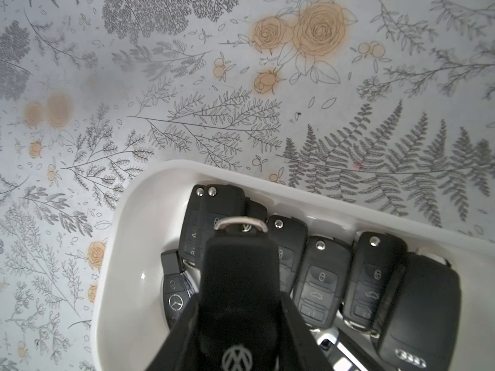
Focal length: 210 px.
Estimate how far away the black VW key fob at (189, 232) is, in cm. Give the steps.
Physical size: about 6.1 cm
Opposite edges: (187, 260), (195, 185)
Apparent size = sqrt((195 - 187)^2 + (260 - 185)^2) = 75 px
Distance from the camera = focal length * physical size / apparent size = 210 * 6.1 / 75 = 17.1 cm
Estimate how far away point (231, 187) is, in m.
0.15
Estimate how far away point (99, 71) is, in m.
0.23
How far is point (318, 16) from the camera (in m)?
0.17
